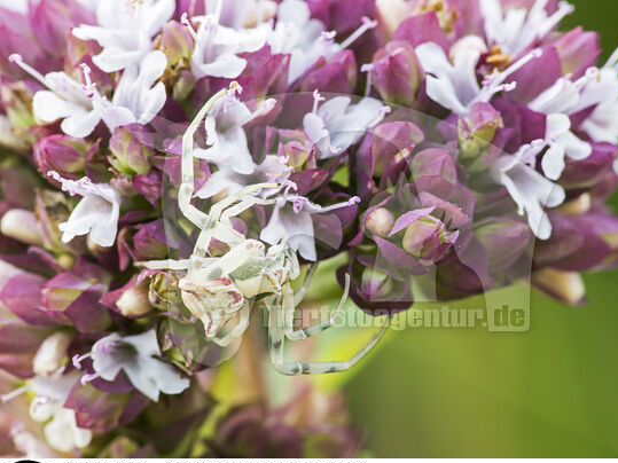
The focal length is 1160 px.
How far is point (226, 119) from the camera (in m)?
0.072
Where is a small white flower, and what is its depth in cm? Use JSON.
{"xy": [463, 75], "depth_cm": 7.4}
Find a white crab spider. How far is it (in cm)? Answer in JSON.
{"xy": [247, 271], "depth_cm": 7.3}
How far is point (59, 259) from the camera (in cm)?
7.5
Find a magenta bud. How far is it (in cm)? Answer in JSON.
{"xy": [397, 72], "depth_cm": 7.3}
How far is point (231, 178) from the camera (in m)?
0.071
